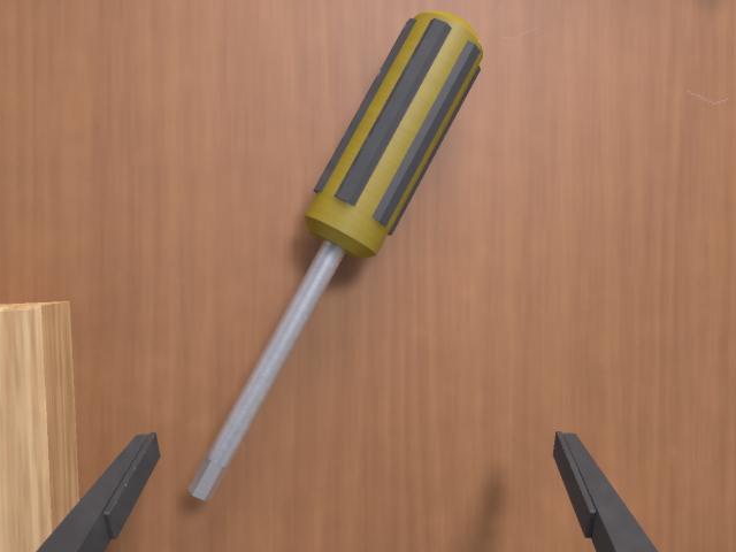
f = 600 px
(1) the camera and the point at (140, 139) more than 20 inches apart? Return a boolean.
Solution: false
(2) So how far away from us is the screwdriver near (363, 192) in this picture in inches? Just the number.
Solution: 5.9
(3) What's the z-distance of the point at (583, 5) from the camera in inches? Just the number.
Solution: 7.2
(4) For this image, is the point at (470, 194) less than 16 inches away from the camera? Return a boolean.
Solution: true
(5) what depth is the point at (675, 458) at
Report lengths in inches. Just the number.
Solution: 7.4
